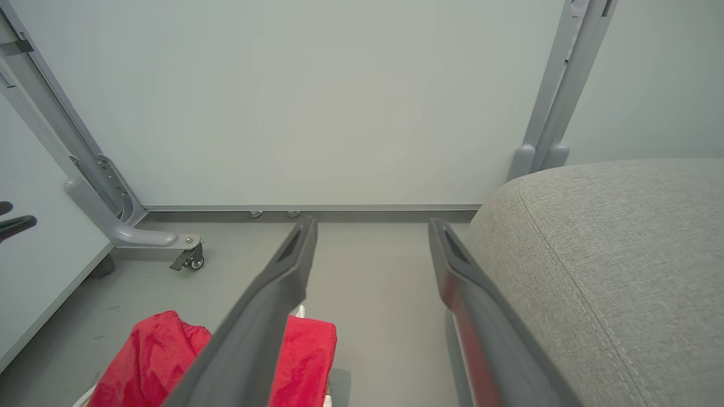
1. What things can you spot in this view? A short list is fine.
Gripper fingers, red fabric, white panels, caster wheel, grey upholstered furniture, floor
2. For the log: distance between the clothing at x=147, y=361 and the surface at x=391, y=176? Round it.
53 centimetres
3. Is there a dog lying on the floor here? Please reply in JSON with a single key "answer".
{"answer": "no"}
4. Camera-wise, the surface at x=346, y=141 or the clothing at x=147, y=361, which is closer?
the clothing at x=147, y=361
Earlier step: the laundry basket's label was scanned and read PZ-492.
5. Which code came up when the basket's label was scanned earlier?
PZ-492
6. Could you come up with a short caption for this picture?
Robot gripper facing white panels on wheels
